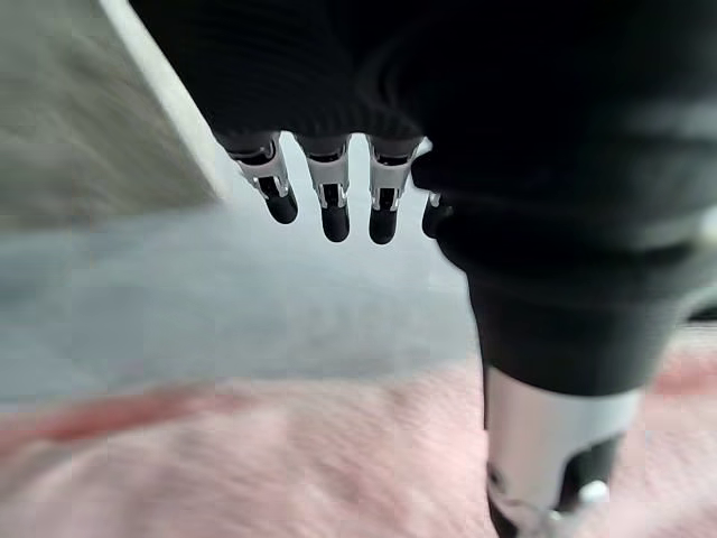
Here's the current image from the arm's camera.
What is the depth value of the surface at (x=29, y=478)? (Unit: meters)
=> 0.188 meters
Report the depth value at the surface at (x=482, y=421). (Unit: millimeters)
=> 227 millimeters
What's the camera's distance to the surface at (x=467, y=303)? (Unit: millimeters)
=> 252 millimeters
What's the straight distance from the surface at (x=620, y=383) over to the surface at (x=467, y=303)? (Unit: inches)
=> 7.1 inches
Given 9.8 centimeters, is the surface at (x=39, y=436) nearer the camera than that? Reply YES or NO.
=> NO
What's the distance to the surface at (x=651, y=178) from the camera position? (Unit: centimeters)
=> 4.9 centimeters
